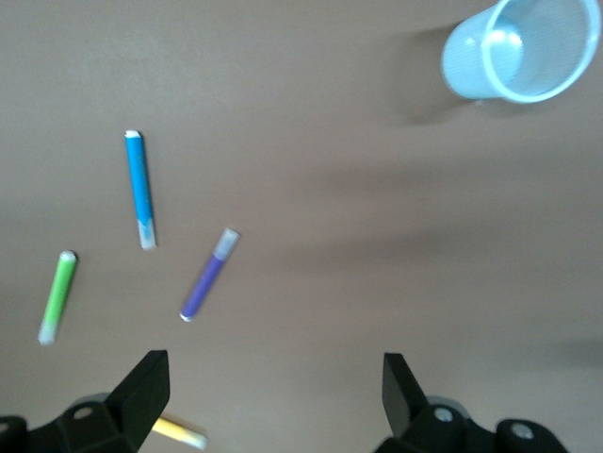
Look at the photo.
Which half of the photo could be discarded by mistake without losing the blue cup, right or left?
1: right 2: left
2: left
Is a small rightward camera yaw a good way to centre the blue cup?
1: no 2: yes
2: yes
